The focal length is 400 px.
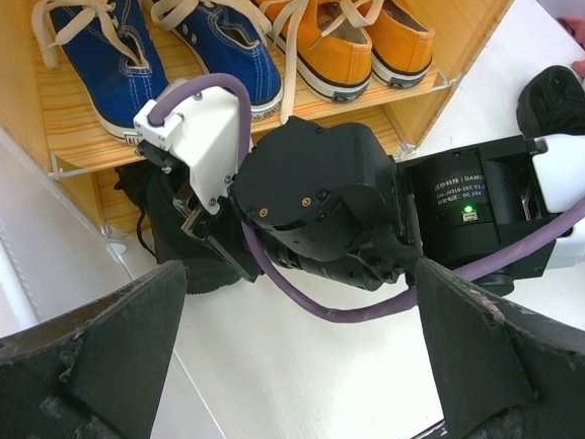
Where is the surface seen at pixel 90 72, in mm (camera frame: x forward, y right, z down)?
(335, -170, -124)

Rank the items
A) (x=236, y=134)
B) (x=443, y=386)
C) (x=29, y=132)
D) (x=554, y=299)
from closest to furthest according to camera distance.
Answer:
(x=443, y=386), (x=236, y=134), (x=29, y=132), (x=554, y=299)

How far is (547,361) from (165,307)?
108 millimetres

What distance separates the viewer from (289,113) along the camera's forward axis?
0.379 m

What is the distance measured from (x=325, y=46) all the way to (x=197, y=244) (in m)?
0.221

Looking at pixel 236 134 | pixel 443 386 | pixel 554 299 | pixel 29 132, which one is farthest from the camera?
pixel 554 299

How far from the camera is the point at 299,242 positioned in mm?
189

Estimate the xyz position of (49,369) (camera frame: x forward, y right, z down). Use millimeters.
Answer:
(75, -46, 28)

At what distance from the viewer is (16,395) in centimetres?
6.7

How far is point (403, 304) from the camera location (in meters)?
0.213

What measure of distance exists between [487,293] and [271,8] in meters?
0.371

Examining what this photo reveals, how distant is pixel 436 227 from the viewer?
0.713 ft

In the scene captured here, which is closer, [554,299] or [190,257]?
[190,257]

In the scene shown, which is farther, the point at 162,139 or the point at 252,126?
the point at 252,126

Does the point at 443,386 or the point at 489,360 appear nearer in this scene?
the point at 489,360

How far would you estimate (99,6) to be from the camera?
348 mm

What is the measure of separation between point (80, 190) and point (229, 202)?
9.03 inches

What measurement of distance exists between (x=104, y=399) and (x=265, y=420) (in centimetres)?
35.4

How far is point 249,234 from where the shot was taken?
0.863ft

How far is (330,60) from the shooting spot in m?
0.364

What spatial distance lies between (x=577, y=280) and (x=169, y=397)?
521mm

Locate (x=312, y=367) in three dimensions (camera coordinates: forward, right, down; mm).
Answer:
(434, 22, 162)

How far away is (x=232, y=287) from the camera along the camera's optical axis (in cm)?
46.1
